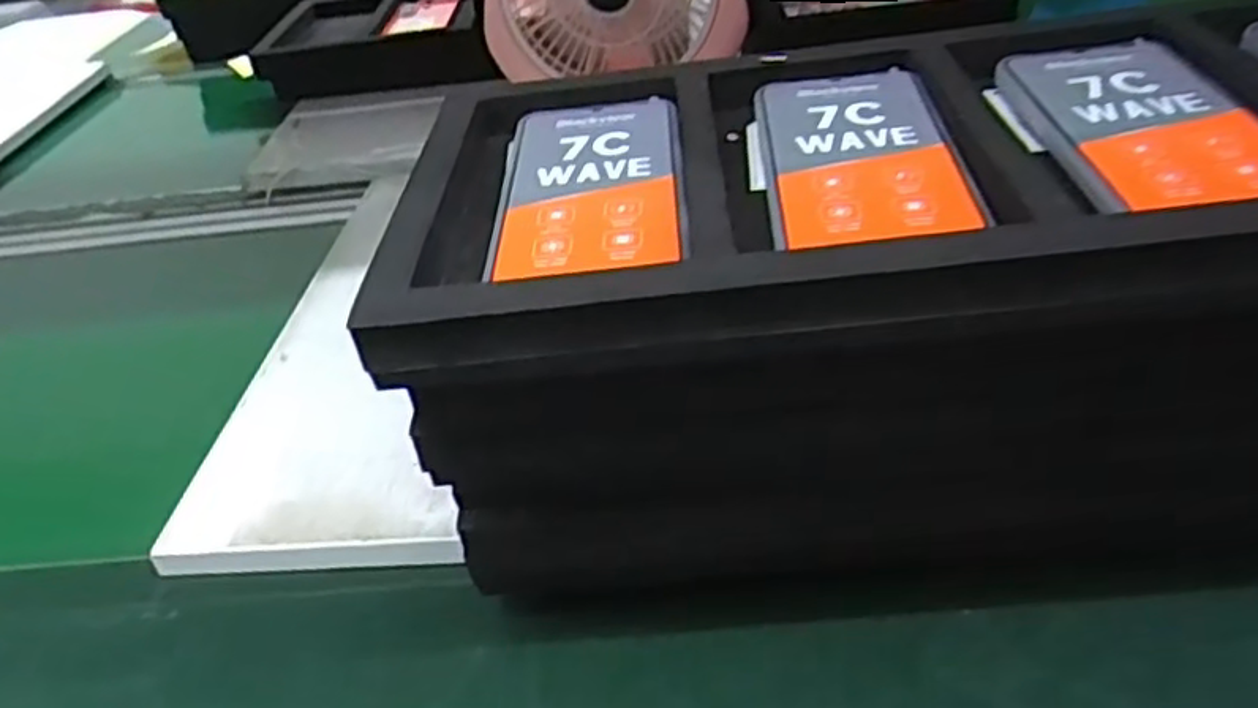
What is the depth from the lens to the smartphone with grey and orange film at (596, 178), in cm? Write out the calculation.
Edge pixels: (495, 225), (683, 225)
Physical size across the line of sight: about 8.2 cm
Size in pixels = 683 - 495 = 188 px
Focal length: about 930 px
Depth = focal length * physical size / size in pixels = 930 * 8.2 / 188 = 40.6 cm
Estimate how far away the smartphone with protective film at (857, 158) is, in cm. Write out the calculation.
Edge pixels: (770, 213), (975, 186)
Physical size across the line of sight: about 8.8 cm
Size in pixels = sqrt((975 - 770)^2 + (213 - 186)^2) = 207 px
Depth = focal length * physical size / size in pixels = 930 * 8.8 / 207 = 39.5 cm
